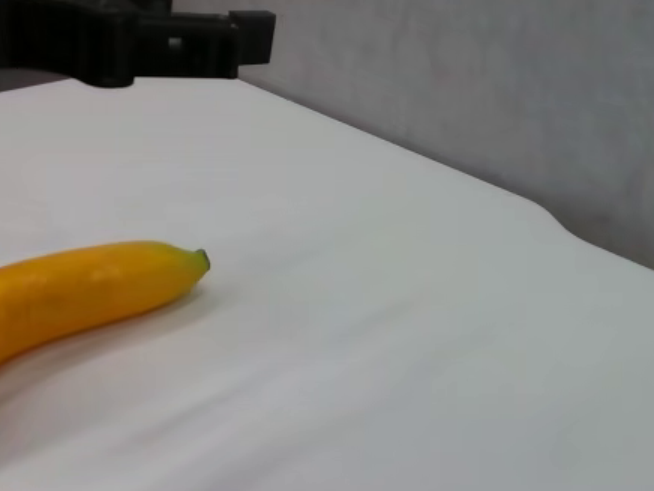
<question>depth of the banana
I need it in mm. If something is missing from the image, reply 'NOT_FOUND'.</question>
<answer>431</answer>
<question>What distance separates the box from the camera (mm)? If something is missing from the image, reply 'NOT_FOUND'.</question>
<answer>NOT_FOUND</answer>
